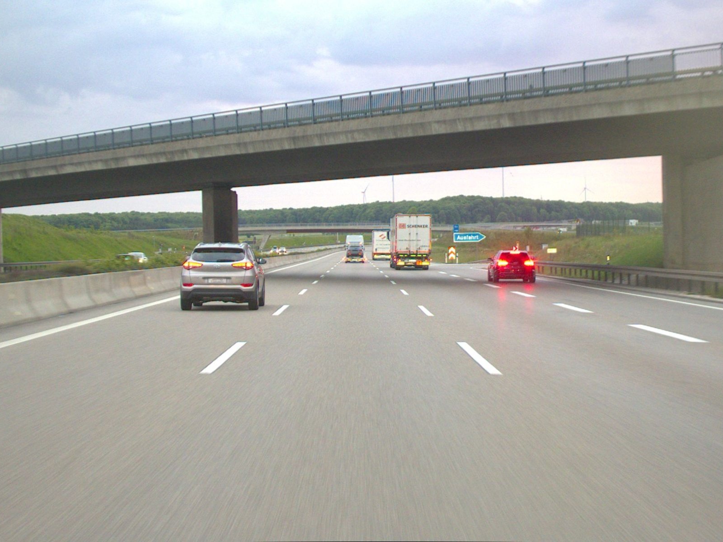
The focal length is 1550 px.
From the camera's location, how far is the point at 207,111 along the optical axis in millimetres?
79967

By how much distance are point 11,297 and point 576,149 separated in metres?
39.8

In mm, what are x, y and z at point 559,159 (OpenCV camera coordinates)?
(9181, -5120, 71596)

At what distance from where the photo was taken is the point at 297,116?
73.6 meters

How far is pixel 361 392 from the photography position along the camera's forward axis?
15.7 metres

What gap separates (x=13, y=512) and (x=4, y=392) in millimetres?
7138

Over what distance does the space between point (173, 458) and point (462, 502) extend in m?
2.70

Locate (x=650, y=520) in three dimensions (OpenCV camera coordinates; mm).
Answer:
(1584, 1357, 8462)

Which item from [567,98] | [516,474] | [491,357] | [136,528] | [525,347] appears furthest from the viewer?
[567,98]

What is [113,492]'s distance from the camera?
9351 mm

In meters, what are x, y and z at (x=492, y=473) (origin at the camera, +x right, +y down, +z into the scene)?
(0.88, 1.35, 10.41)

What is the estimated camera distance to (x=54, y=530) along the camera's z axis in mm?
8107

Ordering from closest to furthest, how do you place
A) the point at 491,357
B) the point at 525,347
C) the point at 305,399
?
the point at 305,399
the point at 491,357
the point at 525,347

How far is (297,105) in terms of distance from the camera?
73.7 m

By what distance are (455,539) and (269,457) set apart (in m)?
3.42

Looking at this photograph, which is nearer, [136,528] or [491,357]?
[136,528]

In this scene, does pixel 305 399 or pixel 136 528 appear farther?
pixel 305 399

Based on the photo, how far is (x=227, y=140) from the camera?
78.1m

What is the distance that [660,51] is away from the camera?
55.4 metres

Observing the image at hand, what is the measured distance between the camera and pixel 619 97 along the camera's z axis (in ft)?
187

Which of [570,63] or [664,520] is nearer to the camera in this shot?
[664,520]

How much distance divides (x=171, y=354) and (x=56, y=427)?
8221mm

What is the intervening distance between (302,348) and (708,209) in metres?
45.6
